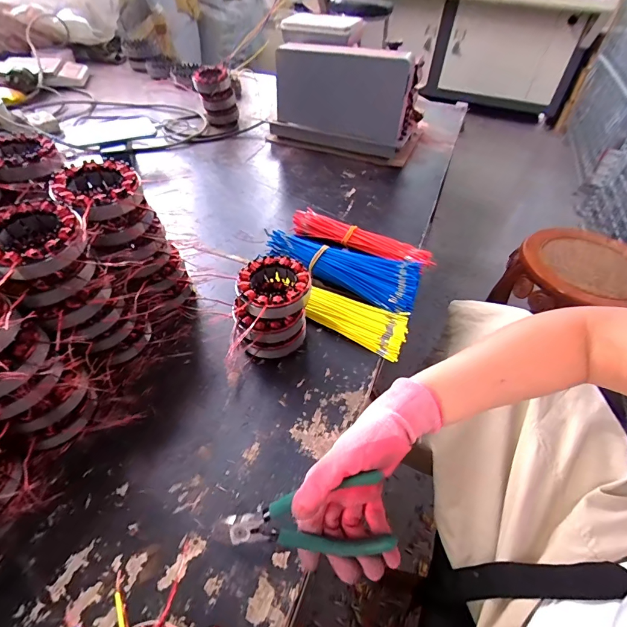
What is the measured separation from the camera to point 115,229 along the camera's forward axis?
40.9 centimetres

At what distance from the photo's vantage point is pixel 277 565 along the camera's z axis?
0.326 m

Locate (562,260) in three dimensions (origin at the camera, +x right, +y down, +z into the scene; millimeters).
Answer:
(613, -131, 920)

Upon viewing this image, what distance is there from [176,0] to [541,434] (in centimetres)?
224.4

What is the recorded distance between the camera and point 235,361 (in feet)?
1.504

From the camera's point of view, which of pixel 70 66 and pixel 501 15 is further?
pixel 501 15

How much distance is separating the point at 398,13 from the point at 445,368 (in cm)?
230.5

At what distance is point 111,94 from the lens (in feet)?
3.507

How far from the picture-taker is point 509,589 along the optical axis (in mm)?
378

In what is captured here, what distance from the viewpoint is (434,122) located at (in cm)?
103.0

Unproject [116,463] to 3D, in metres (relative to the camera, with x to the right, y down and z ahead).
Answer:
(-0.205, 0.156, 0.389)

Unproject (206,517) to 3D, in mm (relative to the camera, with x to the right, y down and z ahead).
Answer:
(-101, 193, 353)

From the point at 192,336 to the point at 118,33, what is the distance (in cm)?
156.7

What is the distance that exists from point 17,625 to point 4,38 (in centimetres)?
157.7

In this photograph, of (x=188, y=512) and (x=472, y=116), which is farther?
(x=472, y=116)

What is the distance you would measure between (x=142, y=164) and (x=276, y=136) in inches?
12.73

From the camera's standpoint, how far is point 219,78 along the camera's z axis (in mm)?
894

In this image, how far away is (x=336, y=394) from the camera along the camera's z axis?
0.444 meters

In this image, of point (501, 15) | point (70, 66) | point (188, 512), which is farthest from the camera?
point (501, 15)

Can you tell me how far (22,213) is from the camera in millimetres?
365

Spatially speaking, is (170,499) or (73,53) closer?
(170,499)

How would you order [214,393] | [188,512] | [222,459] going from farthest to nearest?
[214,393], [222,459], [188,512]

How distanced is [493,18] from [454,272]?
1.616 meters
